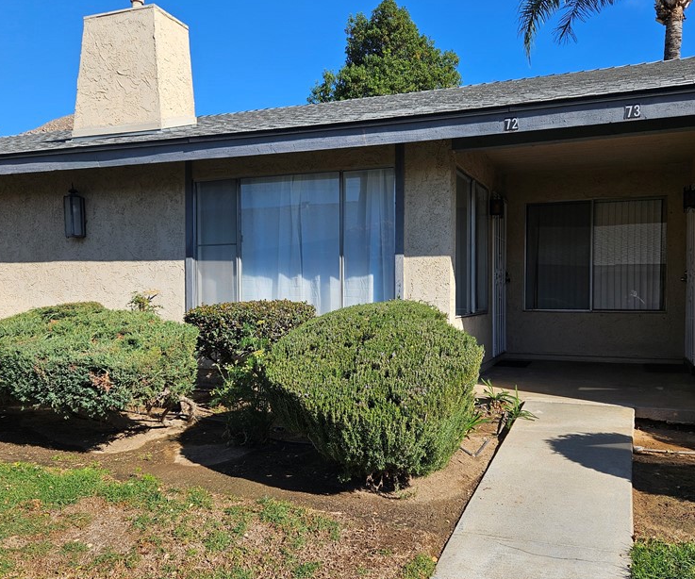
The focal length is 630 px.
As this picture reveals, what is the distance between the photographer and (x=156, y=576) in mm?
3205

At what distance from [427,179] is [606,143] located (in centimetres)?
228

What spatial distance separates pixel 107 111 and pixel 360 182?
430 centimetres

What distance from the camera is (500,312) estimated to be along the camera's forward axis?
9.80 meters

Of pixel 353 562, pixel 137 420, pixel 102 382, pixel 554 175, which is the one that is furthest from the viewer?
pixel 554 175

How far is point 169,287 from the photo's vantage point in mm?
8520

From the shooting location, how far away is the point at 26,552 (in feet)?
11.5

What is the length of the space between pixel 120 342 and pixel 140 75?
501 centimetres

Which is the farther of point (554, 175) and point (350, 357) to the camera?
point (554, 175)

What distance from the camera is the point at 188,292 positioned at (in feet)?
27.5

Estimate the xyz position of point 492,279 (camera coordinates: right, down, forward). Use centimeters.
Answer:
(213, -14, 928)

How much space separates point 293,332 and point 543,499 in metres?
2.13

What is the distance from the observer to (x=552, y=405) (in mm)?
6468

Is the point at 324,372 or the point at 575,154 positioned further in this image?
the point at 575,154

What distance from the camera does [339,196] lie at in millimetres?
7747

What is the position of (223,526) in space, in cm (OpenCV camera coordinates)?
(-76, 145, 381)

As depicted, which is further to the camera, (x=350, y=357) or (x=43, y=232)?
(x=43, y=232)

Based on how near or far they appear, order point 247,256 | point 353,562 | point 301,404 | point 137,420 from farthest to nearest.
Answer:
point 247,256 → point 137,420 → point 301,404 → point 353,562

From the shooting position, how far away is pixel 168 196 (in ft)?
28.0

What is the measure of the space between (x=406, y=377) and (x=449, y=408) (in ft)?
1.23

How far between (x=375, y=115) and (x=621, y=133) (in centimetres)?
249

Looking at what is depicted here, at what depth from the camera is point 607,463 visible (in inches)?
185

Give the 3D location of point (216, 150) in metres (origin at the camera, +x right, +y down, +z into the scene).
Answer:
(-1.53, -1.62, 7.41)
